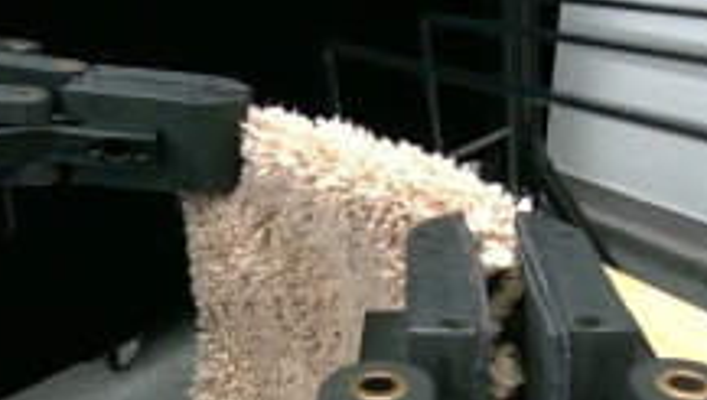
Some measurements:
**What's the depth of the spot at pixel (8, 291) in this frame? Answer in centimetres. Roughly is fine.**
135

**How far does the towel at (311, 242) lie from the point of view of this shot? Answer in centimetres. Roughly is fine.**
16

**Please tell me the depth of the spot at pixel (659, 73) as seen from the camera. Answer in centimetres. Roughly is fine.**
150

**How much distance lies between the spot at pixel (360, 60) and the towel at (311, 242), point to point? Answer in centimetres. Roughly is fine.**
134

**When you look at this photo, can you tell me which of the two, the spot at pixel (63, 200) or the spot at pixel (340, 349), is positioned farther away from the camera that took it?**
spot at pixel (63, 200)

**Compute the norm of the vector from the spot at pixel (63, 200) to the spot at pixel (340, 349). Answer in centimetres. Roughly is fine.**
129

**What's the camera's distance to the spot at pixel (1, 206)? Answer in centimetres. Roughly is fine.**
19

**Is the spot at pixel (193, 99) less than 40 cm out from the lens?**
yes

